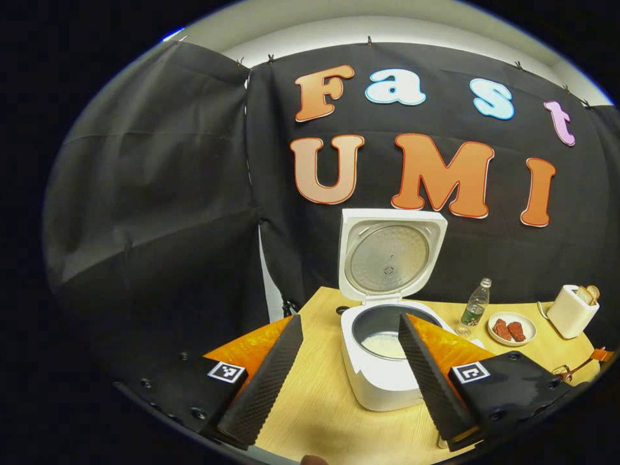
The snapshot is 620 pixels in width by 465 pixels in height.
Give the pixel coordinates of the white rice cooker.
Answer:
(380, 380)

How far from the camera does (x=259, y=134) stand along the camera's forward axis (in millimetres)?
867

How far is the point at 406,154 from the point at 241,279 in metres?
0.905

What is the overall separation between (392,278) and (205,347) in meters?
0.834

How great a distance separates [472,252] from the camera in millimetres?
561

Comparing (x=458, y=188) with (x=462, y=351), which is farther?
(x=458, y=188)

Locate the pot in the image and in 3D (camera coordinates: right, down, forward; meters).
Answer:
(383, 345), at (0.157, 0.300, 0.389)

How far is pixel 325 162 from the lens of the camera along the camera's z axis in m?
0.756

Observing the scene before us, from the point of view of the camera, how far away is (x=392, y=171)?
63.4cm

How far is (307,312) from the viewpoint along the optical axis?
0.651m

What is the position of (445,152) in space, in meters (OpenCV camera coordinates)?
(0.435, -0.310, 0.525)

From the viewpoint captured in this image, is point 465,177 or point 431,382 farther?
point 465,177

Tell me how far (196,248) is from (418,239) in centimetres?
71.6

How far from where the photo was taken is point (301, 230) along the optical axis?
3.146 feet

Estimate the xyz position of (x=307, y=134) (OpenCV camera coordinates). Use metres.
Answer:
(-0.026, -0.455, 0.762)

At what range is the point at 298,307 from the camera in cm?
112.6

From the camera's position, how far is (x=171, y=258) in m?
0.586

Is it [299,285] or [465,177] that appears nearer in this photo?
[465,177]

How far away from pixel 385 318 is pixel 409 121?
27.94 inches
